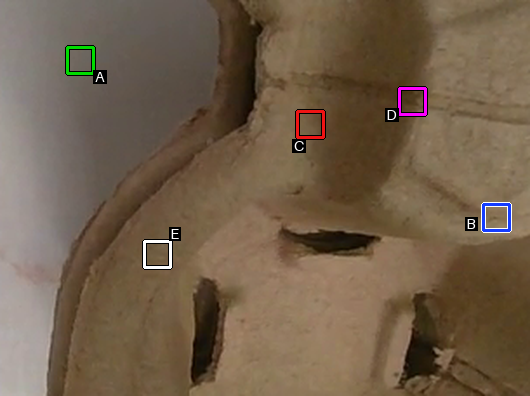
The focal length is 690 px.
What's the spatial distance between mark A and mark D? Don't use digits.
Seven centimetres.

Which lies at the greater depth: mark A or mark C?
Mark A.

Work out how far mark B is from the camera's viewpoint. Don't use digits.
Ten centimetres.

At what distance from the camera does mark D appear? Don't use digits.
Nine centimetres.

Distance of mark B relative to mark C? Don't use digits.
Three centimetres.

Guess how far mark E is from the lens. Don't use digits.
Eight centimetres.

